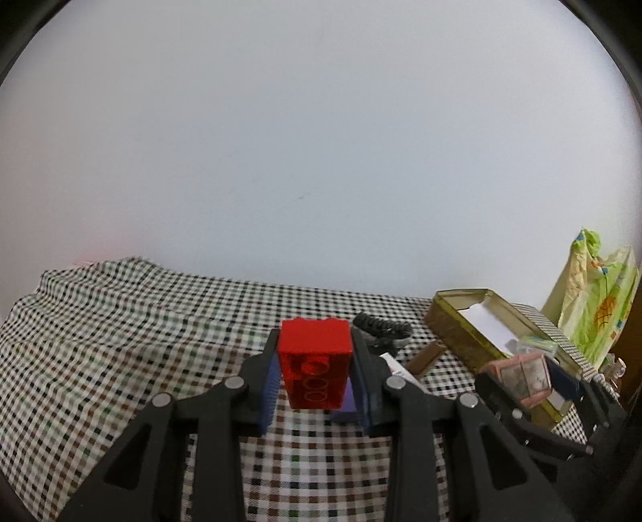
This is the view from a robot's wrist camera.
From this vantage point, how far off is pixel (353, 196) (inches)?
14in
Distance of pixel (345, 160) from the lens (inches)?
13in
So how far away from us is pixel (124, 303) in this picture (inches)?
10in
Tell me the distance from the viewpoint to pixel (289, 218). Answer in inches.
14in
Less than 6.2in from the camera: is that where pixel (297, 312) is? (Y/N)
N
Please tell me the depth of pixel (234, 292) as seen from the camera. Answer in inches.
14in
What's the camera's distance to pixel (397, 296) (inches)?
17in
